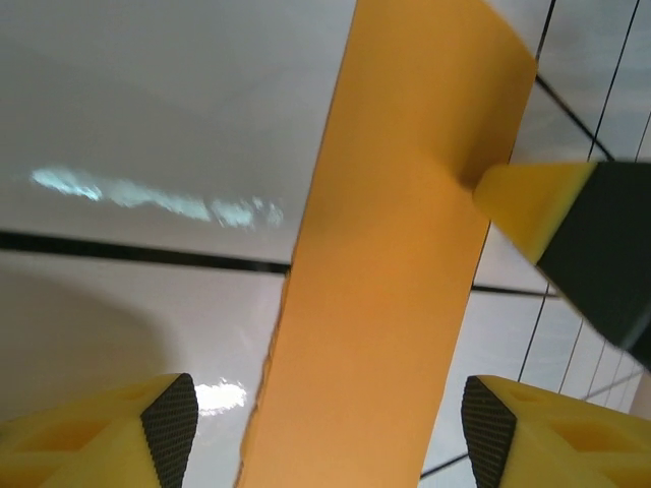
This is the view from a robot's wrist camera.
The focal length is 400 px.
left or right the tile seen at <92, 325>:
left
